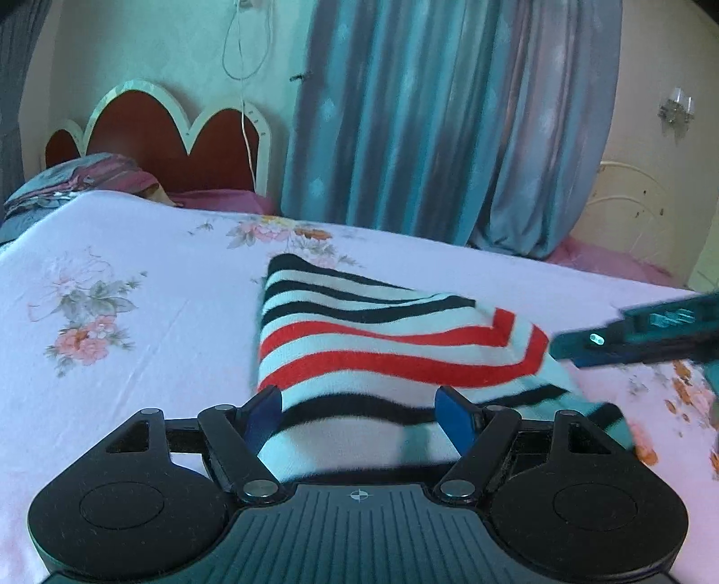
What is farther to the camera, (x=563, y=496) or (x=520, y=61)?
(x=520, y=61)

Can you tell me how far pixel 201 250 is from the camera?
0.351 metres

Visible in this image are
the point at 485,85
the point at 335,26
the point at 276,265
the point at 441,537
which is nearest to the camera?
the point at 441,537

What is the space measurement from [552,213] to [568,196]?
130 mm

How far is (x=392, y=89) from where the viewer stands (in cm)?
118.3

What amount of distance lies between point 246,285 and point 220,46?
1.467m

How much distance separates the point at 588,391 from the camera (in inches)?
11.05

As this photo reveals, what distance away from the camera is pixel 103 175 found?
0.852 metres

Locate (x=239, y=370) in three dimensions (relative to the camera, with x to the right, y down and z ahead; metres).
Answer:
(-0.090, 0.043, 0.233)

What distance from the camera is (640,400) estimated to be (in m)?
0.271

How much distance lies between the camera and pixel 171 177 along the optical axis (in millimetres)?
1304

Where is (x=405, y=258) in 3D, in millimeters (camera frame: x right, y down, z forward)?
(56, -70, 442)

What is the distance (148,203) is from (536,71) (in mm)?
1591

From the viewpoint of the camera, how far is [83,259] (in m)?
0.282

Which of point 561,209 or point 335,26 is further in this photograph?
point 561,209

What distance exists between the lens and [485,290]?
40.7 cm

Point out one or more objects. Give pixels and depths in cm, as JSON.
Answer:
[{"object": "bed", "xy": [134, 314], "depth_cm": 25.0}, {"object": "striped garment", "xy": [382, 341], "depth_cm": 23.1}]

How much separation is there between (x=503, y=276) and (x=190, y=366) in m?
0.415
